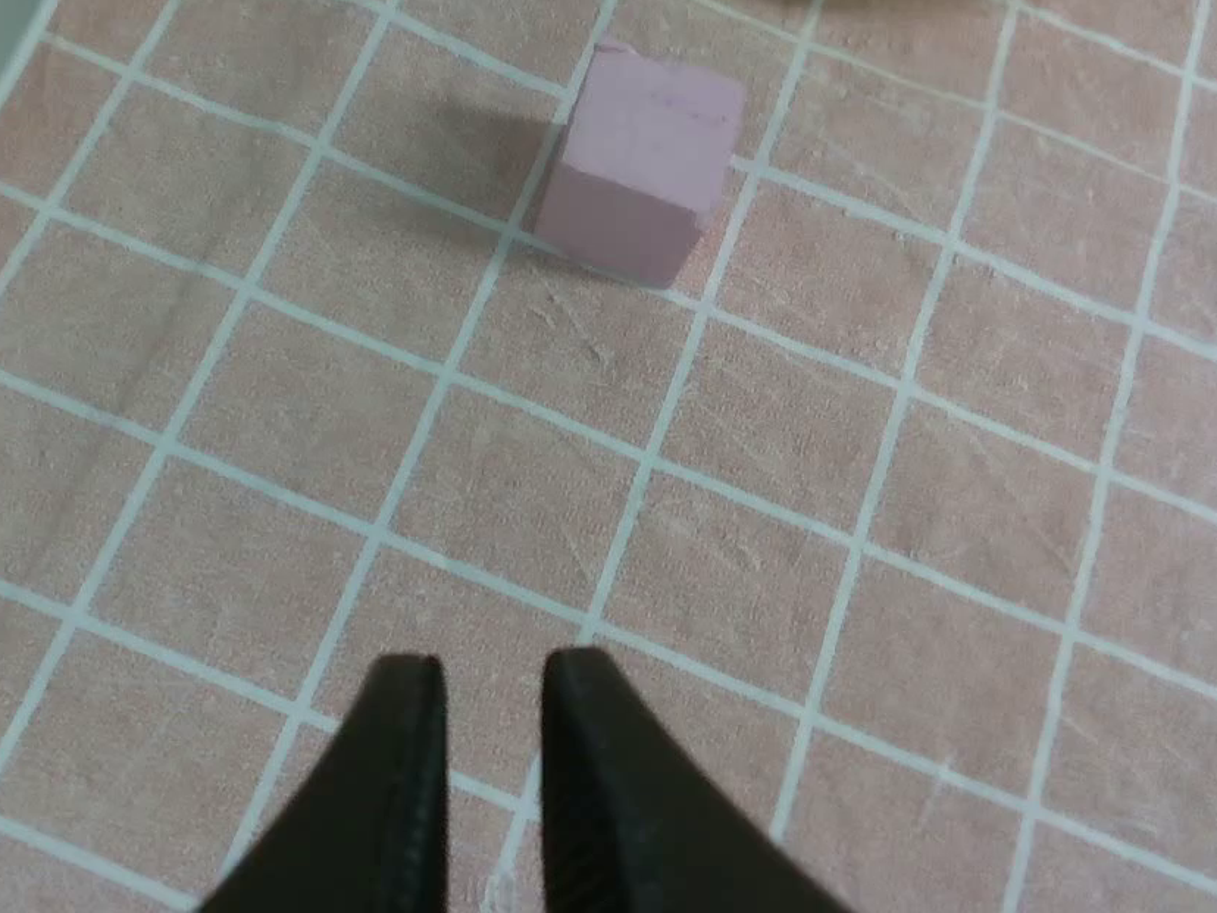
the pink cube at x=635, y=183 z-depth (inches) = 11
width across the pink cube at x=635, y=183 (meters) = 0.04
